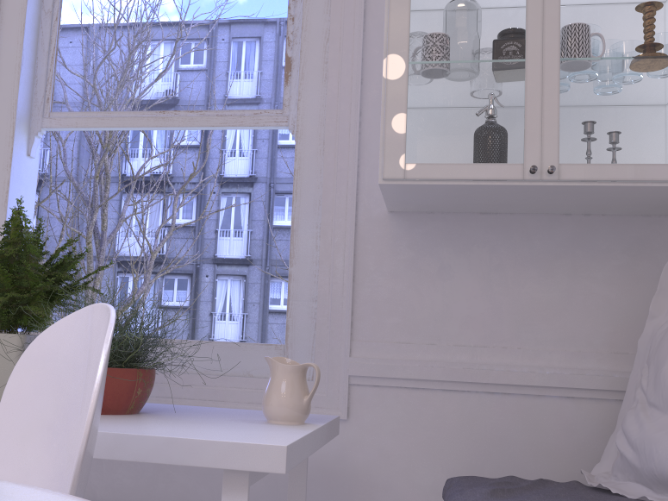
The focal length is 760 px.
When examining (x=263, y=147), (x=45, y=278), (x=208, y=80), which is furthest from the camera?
(x=263, y=147)

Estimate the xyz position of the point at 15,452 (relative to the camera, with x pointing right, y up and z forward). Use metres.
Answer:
(-0.52, -0.33, 1.22)

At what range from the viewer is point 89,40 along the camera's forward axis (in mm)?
2801

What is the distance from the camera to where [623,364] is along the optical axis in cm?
225

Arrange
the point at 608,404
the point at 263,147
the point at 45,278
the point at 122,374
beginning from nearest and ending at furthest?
1. the point at 122,374
2. the point at 45,278
3. the point at 608,404
4. the point at 263,147

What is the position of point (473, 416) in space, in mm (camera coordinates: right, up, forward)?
(413, -494, 2290)

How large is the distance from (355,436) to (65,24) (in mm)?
1841

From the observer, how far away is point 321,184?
249 cm

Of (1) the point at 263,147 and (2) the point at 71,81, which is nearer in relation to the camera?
(2) the point at 71,81

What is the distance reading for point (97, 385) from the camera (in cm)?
94

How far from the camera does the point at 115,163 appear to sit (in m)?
6.17

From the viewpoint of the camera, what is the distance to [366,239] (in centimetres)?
241

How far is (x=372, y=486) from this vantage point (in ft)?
7.55

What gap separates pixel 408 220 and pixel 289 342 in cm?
54

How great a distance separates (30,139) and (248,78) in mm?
841

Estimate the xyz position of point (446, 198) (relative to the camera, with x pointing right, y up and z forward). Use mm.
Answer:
(316, 146, 2185)

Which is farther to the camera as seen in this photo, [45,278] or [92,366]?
[45,278]

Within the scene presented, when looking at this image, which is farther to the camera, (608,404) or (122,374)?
(608,404)

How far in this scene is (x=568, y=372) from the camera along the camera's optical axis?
7.39 ft

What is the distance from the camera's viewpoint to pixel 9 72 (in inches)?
106

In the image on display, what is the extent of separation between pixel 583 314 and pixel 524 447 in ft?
1.41

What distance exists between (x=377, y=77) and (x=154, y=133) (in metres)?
4.03

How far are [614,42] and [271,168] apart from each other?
417 centimetres
